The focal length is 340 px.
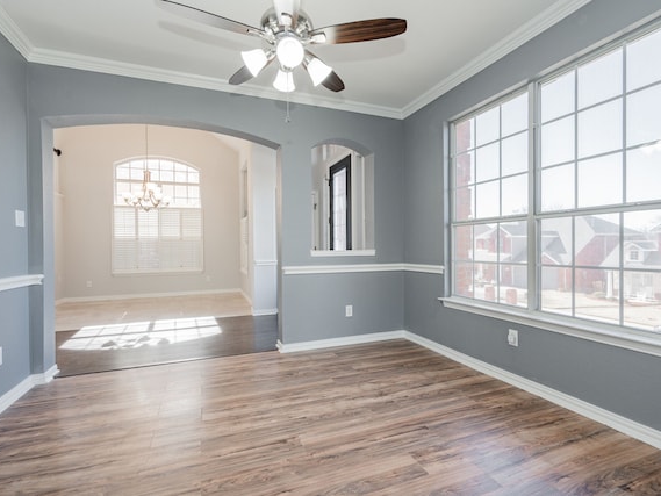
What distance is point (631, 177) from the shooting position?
2.02 meters

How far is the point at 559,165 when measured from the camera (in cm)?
244

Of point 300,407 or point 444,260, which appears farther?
point 444,260

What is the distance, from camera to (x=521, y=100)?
2757mm

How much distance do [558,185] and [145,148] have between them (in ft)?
26.1

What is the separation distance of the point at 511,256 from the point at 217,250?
6.79 meters

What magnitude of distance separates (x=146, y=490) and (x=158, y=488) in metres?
0.05

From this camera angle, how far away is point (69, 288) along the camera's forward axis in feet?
23.3

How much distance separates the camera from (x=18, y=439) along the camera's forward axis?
6.64 feet

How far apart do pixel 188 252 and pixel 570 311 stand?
7.49 meters

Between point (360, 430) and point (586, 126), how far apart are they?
2.48 metres

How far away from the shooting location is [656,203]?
188cm

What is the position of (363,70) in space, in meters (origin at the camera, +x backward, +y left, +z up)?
(-3.15, -0.30, 1.65)

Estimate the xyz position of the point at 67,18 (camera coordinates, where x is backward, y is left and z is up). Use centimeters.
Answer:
(-245, 187, 164)

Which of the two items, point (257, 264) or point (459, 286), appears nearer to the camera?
point (459, 286)

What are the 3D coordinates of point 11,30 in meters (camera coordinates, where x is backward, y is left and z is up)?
(-2.50, 2.31, 1.57)

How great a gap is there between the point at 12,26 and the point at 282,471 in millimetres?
3477

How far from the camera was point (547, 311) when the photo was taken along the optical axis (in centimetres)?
253

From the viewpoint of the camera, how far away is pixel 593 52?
2.20 meters

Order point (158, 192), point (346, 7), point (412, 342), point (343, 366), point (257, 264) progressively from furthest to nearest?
point (158, 192) → point (257, 264) → point (412, 342) → point (343, 366) → point (346, 7)

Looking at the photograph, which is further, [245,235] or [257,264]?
[245,235]

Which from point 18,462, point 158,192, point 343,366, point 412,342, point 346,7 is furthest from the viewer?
point 158,192

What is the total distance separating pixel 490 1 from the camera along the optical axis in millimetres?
2254
